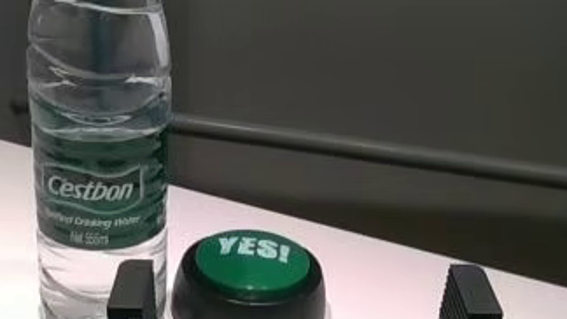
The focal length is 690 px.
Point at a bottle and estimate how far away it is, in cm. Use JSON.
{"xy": [100, 83], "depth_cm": 26.9}
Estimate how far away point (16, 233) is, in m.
0.451
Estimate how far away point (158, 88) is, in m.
0.291
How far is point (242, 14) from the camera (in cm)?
91.2
